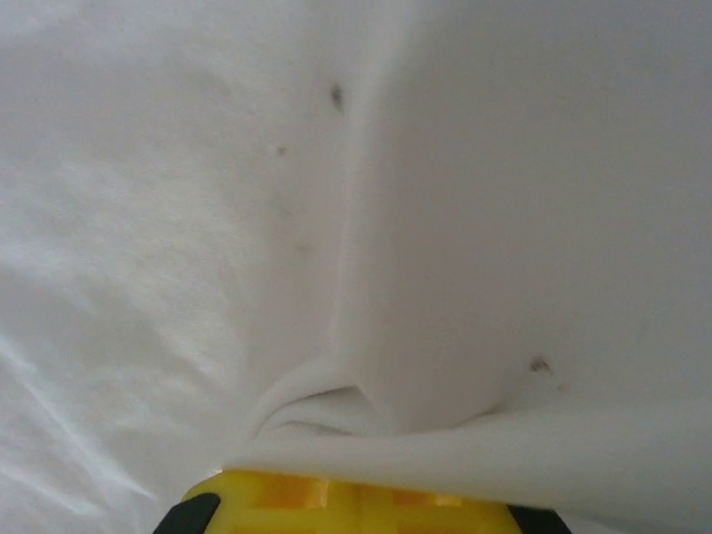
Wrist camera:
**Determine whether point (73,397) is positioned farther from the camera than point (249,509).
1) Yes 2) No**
1)

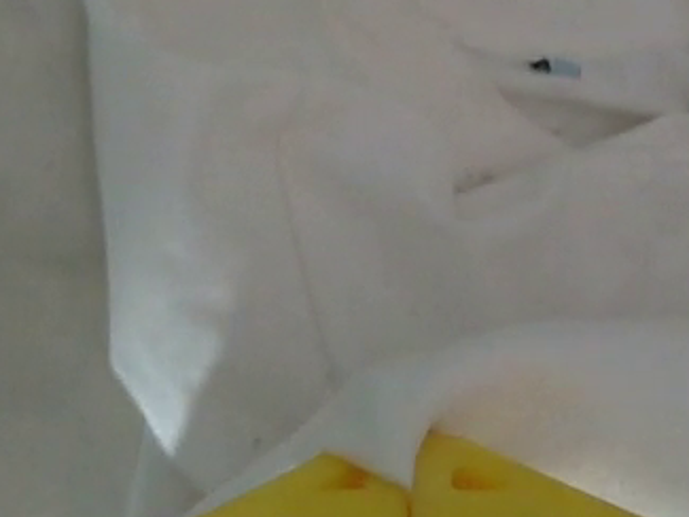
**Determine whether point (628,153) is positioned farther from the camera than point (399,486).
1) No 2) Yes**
2)

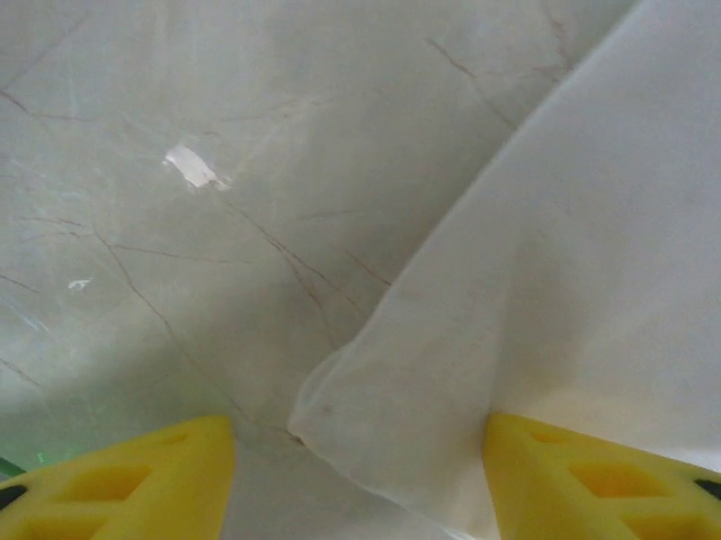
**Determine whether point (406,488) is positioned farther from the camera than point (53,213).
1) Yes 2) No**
1)

